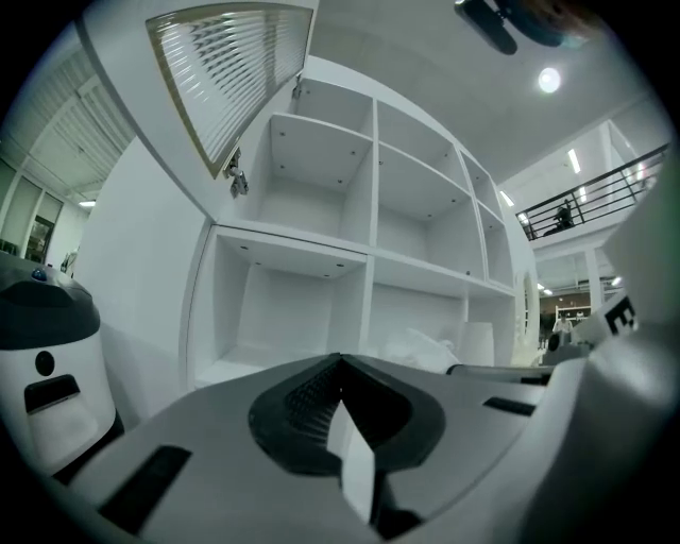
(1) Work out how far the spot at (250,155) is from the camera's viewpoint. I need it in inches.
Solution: The range from the camera to the spot at (250,155) is 10.7 in.
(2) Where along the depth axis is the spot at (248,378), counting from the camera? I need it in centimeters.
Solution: The spot at (248,378) has a depth from the camera of 6.5 cm.
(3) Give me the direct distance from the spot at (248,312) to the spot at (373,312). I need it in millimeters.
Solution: The real-world distance between the spot at (248,312) and the spot at (373,312) is approximately 407 mm.
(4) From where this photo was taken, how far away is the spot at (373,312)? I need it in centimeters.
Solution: Relative to the camera, the spot at (373,312) sits at a depth of 54.9 cm.
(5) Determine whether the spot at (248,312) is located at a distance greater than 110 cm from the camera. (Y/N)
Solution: N
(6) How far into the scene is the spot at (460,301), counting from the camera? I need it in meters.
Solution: From the viewpoint of this photo, the spot at (460,301) is 0.690 m away.
